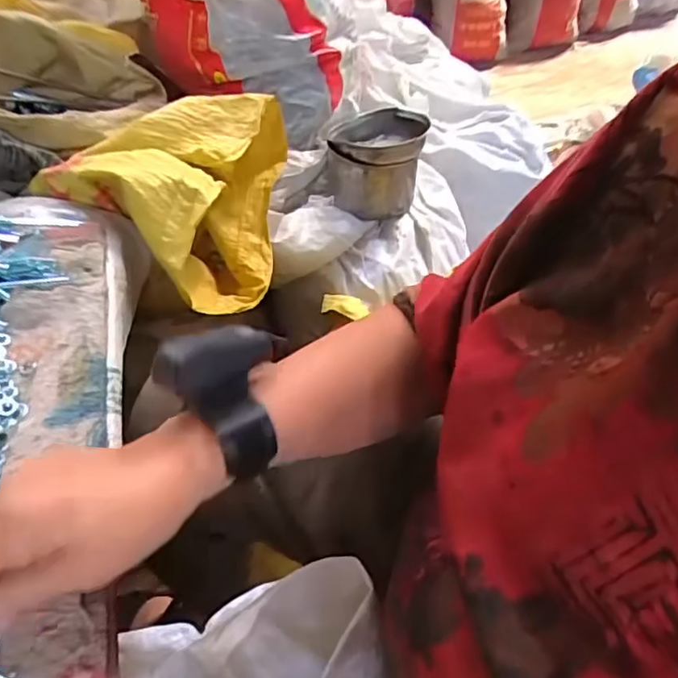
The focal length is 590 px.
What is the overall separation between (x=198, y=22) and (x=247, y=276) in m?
0.392

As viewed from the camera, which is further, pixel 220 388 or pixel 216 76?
pixel 216 76

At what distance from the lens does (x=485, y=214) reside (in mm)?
1309

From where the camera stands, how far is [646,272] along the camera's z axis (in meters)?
0.241

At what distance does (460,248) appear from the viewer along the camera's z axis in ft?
2.936

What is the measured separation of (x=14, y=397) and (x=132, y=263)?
0.211m

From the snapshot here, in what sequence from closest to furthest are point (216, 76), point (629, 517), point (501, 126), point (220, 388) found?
point (629, 517) < point (220, 388) < point (216, 76) < point (501, 126)

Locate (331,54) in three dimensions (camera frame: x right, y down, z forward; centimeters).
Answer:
(-1.1, -44.3, 91.8)

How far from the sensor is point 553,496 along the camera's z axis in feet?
0.782

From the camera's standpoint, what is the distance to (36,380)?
459 millimetres

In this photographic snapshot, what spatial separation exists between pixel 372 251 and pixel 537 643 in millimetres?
654

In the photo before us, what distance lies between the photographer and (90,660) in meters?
0.321

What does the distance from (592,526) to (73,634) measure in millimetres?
279

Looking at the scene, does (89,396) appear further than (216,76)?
No

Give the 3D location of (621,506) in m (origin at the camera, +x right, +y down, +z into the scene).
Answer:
(0.106, 0.063, 0.224)

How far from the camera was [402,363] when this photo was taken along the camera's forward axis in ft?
1.286

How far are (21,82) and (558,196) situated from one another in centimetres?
71.8

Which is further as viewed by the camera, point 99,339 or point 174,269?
point 174,269

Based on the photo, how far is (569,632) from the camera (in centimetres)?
24.3

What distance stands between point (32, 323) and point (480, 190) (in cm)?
98.2

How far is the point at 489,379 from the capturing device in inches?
10.96

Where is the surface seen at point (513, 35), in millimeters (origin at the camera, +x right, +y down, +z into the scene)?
(700, -1214, 2366)

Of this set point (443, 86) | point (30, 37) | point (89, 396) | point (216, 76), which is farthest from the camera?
point (443, 86)
